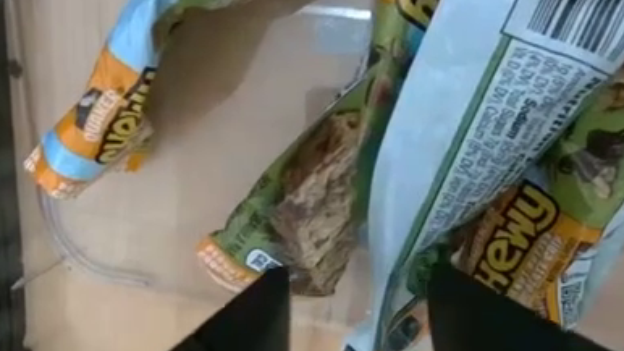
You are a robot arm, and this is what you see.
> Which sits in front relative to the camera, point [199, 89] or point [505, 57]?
point [505, 57]
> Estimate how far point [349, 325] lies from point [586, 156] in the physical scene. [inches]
3
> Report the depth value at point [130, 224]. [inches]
7
